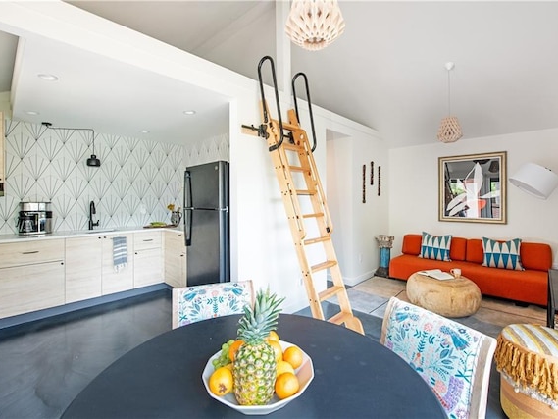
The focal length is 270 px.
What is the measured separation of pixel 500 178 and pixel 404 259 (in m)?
1.79

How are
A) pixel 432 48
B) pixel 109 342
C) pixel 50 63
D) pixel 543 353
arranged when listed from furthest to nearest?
1. pixel 432 48
2. pixel 109 342
3. pixel 50 63
4. pixel 543 353

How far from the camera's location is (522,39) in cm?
262

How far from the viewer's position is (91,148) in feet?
12.2

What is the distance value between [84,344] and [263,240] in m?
1.81

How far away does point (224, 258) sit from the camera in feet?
8.98

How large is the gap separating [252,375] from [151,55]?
2153mm

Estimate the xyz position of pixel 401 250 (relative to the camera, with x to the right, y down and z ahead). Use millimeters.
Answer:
(2180, 734, 4858)

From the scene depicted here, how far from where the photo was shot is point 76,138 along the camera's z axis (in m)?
3.61

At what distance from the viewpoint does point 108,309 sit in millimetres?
3133

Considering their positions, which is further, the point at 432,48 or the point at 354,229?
the point at 354,229

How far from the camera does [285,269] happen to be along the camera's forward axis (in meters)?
2.96

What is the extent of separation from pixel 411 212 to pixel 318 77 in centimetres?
278

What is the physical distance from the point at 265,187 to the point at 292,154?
583 mm

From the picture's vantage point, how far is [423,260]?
4041mm

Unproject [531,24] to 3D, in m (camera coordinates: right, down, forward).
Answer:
(2.29, -1.68, 2.49)

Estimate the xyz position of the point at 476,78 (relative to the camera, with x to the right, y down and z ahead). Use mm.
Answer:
(2233, -1491, 3101)

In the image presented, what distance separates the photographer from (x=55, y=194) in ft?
11.4

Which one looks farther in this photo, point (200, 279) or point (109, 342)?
point (200, 279)

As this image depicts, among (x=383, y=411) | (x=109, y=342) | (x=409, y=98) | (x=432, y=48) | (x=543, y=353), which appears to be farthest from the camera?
(x=409, y=98)

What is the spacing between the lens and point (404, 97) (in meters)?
3.65

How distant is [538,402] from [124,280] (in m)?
3.87
